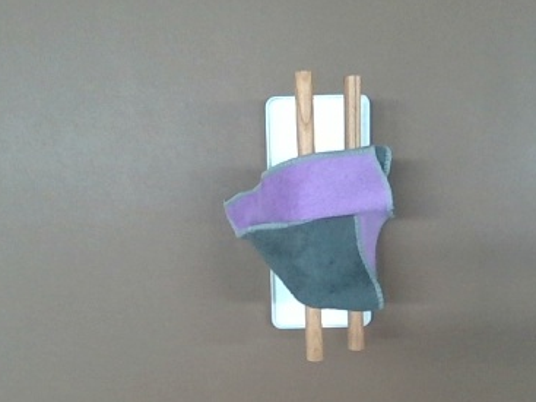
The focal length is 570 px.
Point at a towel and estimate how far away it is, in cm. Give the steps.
Pixel: (314, 215)
Opposite edges: (308, 155), (308, 304)
Size in pixels = 304 - 155 = 149 px
Physical size ~ 12.5 cm
Distance = focal length * physical size / size in pixels = 570 * 12.5 / 149 = 47.8 cm
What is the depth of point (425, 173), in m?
0.591
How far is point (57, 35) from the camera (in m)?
0.570
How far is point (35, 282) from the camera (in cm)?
60.7
